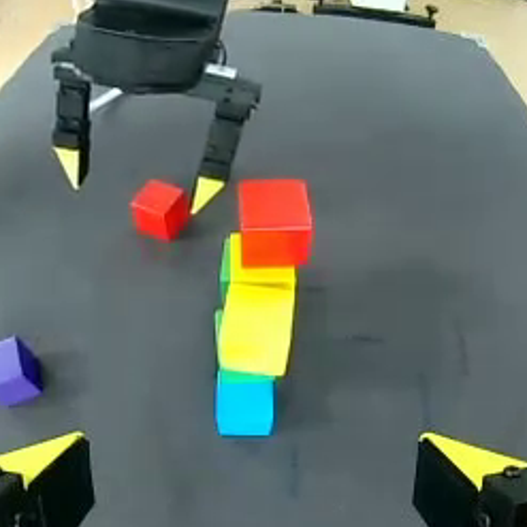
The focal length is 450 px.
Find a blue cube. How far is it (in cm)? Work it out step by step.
Pixel: (244, 400)
Opposite edges: (216, 403), (274, 403)
Size in the image = 274 - 216 = 58 px
Real size ≈ 3.1 cm
Depth = focal length × real size / size in the image = 450 × 3.1 / 58 = 24.1 cm
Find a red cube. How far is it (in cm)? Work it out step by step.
Pixel: (278, 218)
Opposite edges: (274, 179), (278, 264)
Size in the image = √((278 - 274)² + (264 - 179)²) = 85 px
Real size ≈ 3.9 cm
Depth = focal length × real size / size in the image = 450 × 3.9 / 85 = 20.6 cm
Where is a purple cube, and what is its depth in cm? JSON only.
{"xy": [11, 374], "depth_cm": 23.3}
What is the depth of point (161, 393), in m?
0.265
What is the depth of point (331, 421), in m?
0.258
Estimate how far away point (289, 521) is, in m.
0.223
